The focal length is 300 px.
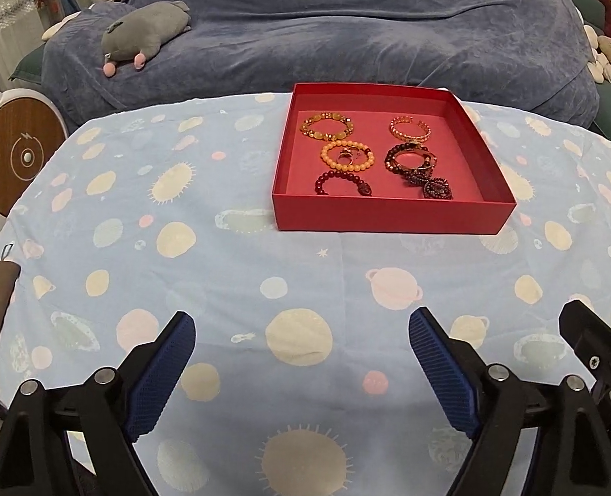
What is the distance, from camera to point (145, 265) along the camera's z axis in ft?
0.924

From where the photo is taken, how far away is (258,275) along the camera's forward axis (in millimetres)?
272

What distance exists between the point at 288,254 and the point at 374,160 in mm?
168

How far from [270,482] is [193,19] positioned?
1514 mm

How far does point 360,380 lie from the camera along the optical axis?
214 mm

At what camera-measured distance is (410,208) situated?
25.9cm

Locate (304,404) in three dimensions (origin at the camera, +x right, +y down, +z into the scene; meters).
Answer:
(0.000, 0.117, 0.205)

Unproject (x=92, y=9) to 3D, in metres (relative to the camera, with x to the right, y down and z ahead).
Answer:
(-0.976, -1.068, 0.790)

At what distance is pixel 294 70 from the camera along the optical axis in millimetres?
781

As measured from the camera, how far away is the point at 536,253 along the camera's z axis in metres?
0.264

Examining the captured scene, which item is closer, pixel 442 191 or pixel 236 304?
pixel 236 304

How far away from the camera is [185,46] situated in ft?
2.674

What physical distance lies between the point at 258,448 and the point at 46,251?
1.166 ft

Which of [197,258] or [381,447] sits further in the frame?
[197,258]

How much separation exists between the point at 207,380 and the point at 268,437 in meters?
0.067

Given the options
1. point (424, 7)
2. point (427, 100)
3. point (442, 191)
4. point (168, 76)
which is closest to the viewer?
point (442, 191)

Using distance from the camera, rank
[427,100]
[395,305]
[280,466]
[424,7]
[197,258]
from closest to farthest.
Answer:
1. [280,466]
2. [395,305]
3. [197,258]
4. [427,100]
5. [424,7]

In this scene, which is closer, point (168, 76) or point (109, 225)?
point (109, 225)

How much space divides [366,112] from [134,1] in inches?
59.17

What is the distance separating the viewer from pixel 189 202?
1.076 feet

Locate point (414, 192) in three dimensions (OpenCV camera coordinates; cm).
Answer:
(12.2, -6.1, 32.1)

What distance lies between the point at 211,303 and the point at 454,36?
119.3cm

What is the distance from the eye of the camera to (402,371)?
21.5 centimetres
